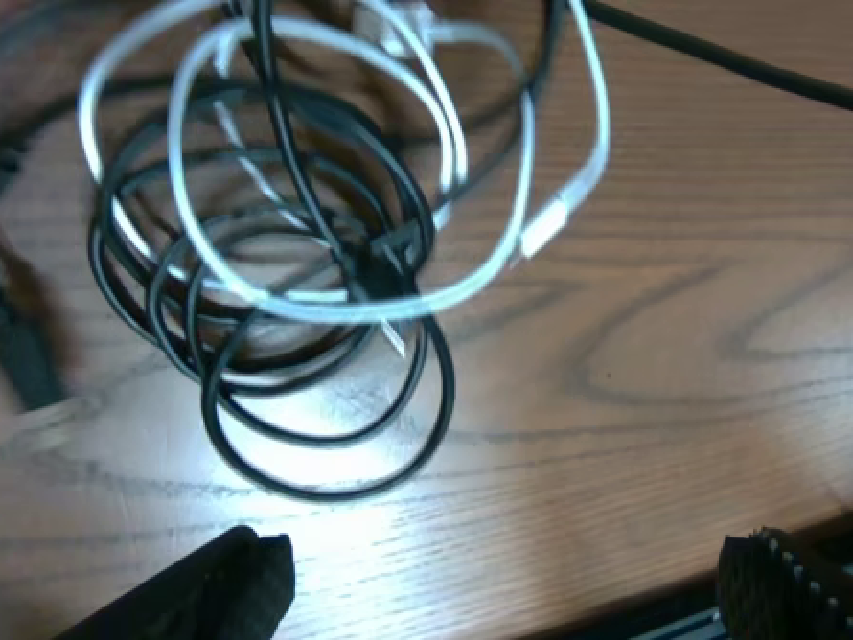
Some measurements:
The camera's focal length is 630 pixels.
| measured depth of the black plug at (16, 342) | 20 cm |
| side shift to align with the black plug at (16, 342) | left by 16 cm |
